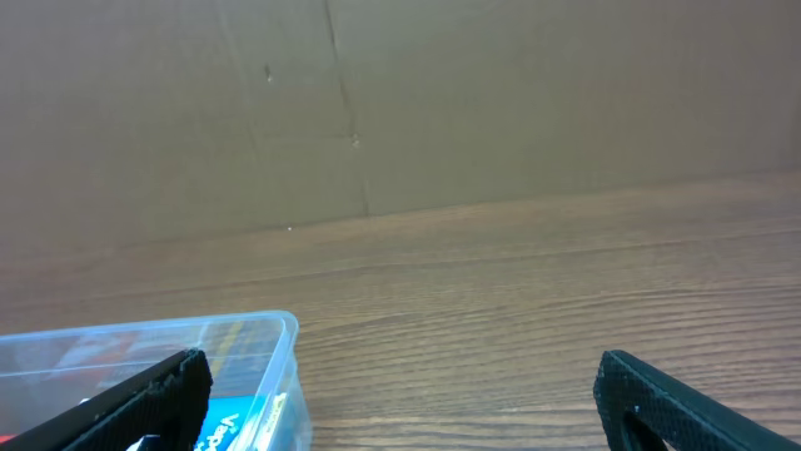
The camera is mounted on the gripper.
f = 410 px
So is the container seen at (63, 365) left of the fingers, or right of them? left
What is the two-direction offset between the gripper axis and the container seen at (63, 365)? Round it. left by 0.25 meters / down by 0.15 meters
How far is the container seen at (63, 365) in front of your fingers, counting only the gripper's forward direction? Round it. 0.16 meters
